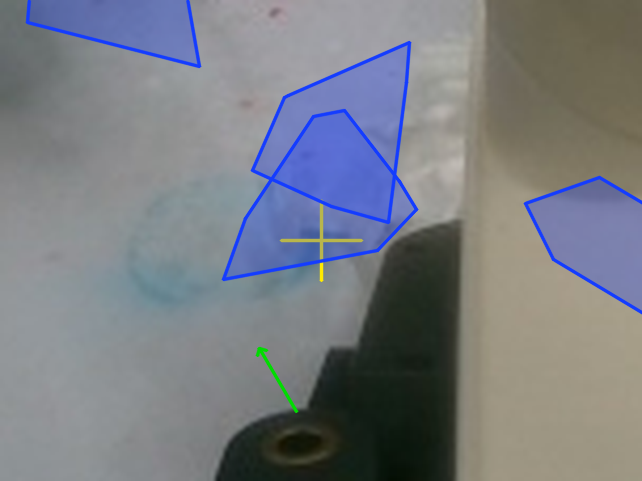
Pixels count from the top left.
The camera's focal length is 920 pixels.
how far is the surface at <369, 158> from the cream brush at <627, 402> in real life Roughly 189 mm in a straight line.
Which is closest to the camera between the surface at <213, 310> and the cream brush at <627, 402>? Should be the cream brush at <627, 402>.
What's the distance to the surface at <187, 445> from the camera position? It's about 208 mm away.
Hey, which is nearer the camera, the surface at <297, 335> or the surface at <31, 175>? The surface at <297, 335> is nearer the lens.
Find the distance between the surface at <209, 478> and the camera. I'd estimate 201 mm.
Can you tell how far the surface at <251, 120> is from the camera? That's 276 mm.
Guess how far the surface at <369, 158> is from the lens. 261 mm from the camera.
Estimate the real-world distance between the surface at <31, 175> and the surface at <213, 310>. 72 mm
